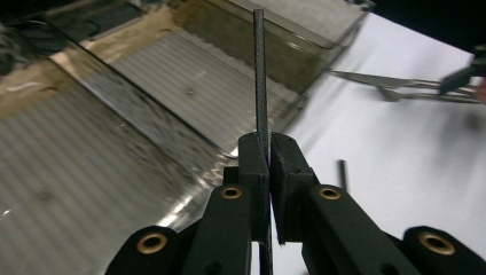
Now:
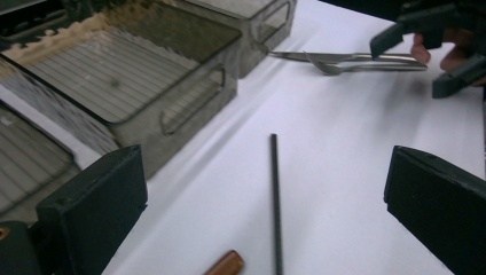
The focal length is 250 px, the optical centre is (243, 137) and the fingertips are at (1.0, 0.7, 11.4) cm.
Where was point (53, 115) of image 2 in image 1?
[146, 124]
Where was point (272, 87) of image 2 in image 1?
[335, 109]
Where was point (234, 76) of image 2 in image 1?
[309, 100]
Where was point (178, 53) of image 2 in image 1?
[249, 66]
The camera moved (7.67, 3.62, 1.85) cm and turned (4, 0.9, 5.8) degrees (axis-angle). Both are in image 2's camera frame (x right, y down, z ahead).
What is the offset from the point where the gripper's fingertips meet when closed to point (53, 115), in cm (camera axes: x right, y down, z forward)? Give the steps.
In image 1: (146, 124)
Lens distortion: small
Without the rotation = (146, 124) rotated by (-4, -0.9, -5.8) degrees = (142, 152)
Parallax in x = 142 - 53 = 89 px
Pixels from centre = 142 - 243 = -101 px
Depth = (focal length * move right - pixels from centre * move ahead) / parallax = (250 * 7.67 - (-101) * 1.85) / 89 = (1917.5 - (-186.85)) / 89 = 2104.35 / 89 = 23.6 cm
Right of the camera: about -18.2 cm
Down from the camera: about -2.2 cm
From the fingertips = (right, down, depth) - fingertips = (-18.2, -2.2, 23.6) - (1.0, 0.7, 11.4) = (-19.2, -2.9, 12.2) cm
Would the fingertips close on that exact spot? no
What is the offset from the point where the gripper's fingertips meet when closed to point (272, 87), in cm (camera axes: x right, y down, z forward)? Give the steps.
In image 1: (335, 109)
Lens distortion: small
Without the rotation = (335, 109) rotated by (-4, -0.9, -5.8) degrees = (328, 118)
Parallax in x = 328 - 272 = 56 px
Pixels from centre = 328 - 243 = 85 px
Depth = (focal length * move right - pixels from centre * move ahead) / parallax = (250 * 7.67 - 85 * 1.85) / 56 = (1917.5 - 157.25) / 56 = 1760.25 / 56 = 31.4 cm
Right of the camera = (x - centre x) * depth / focal length = (272 - 243) * 31.4 / 250 = 3.6 cm
Down from the camera = (y - centre y) * depth / focal length = (87 - 137) * 31.4 / 250 = -6.3 cm
From the fingertips = (right, down, depth) - fingertips = (3.6, -6.3, 31.4) - (1.0, 0.7, 11.4) = (2.6, -7.0, 20.0) cm
Would the fingertips close on that exact spot? no
